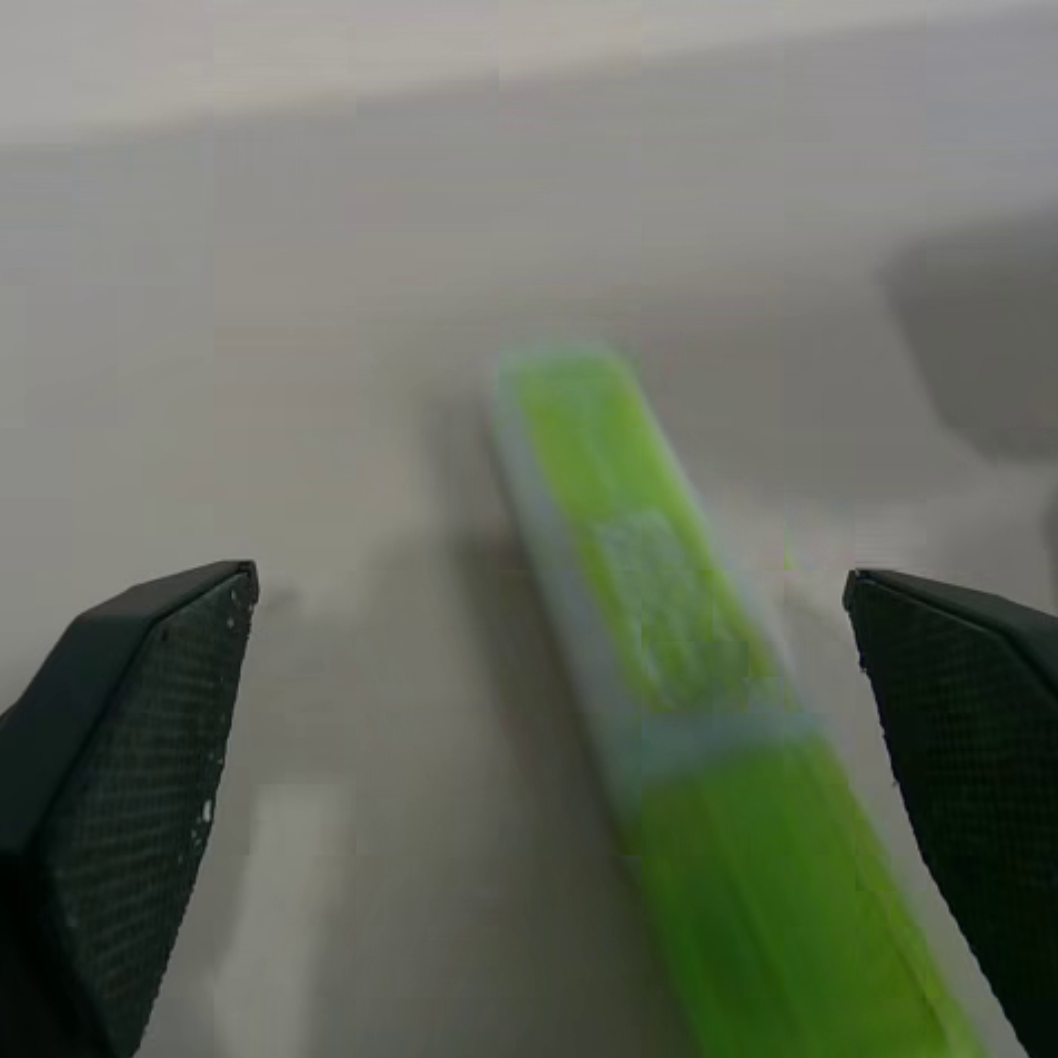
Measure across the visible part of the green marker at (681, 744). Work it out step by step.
Physical size: about 2.5 cm
Edge pixels: (607, 781), (793, 690)
Size in the image = sqrt((793 - 607)^2 + (781 - 690)^2) = 207 px
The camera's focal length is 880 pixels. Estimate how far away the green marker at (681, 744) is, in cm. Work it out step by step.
Distance = focal length * physical size / size in the image = 880 * 2.5 / 207 = 10.6 cm
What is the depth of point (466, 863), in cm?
10.5
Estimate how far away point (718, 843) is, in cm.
9.3
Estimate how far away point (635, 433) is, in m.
0.134
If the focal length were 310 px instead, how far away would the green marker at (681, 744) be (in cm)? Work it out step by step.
Distance = focal length * physical size / size in the image = 310 * 2.5 / 207 = 3.7 cm
